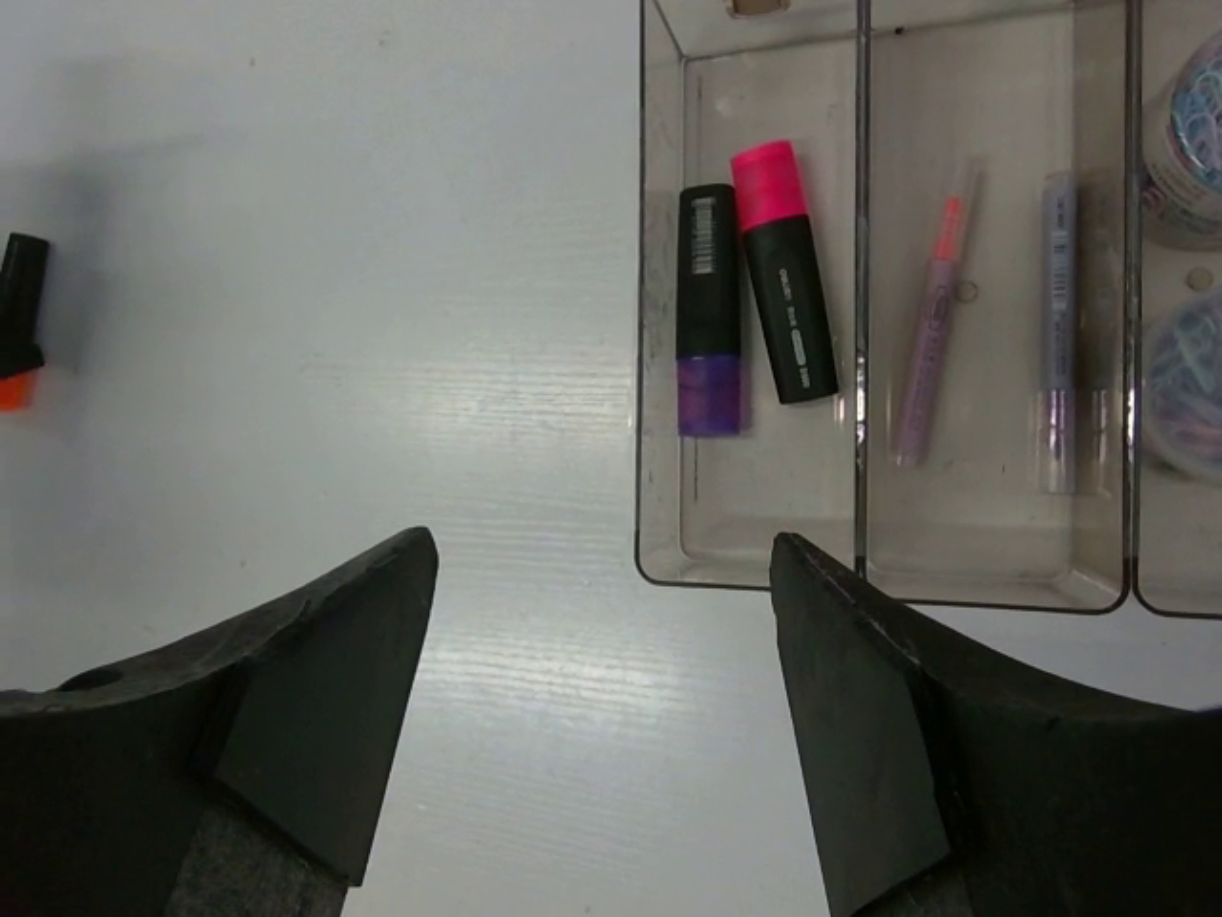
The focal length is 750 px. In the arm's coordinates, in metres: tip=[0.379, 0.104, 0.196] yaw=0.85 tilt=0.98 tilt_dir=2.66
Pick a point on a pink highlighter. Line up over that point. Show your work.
Pink highlighter: pixel (783, 277)
Going straight down, the gripper lands at: (758, 522)
Offset right in the image ≈ 0.014 m
Offset up in the image ≈ 0.099 m
Image right, in the arm's axes = (cos(yaw), sin(yaw)) = (cos(0.85), sin(0.85)) = (0.660, 0.751)
Image up, in the arm's axes = (-sin(yaw), cos(yaw)) = (-0.751, 0.660)
Move = offset right × image right + offset up × image up = 0.014 × (0.660, 0.751) + 0.099 × (-0.751, 0.660) = (-0.065, 0.076) m
Target = tip + move = (0.379, 0.104) + (-0.065, 0.076) = (0.314, 0.180) m
Distance to move = √((-0.065)² + 0.076²) = 0.100 m
Already lined up (within 0.02 m)? 0.100 ≥ 0.02, so no
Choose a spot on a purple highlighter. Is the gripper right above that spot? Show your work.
Purple highlighter: pixel (707, 306)
Going straight down, the gripper lands at: (758, 522)
Offset right in the image ≈ -0.018 m
Offset up in the image ≈ 0.090 m
Image right, in the arm's axes = (cos(yaw), sin(yaw)) = (cos(0.85), sin(0.85)) = (0.660, 0.751)
Image up, in the arm's axes = (-sin(yaw), cos(yaw)) = (-0.751, 0.660)
Move = offset right × image right + offset up × image up = -0.018 × (0.660, 0.751) + 0.090 × (-0.751, 0.660) = (-0.079, 0.046) m
Target = tip + move = (0.379, 0.104) + (-0.079, 0.046) = (0.300, 0.150) m
Distance to move = √((-0.079)² + 0.046²) = 0.091 m
Lined up (within 0.02 m)? 0.091 ≥ 0.02, so no
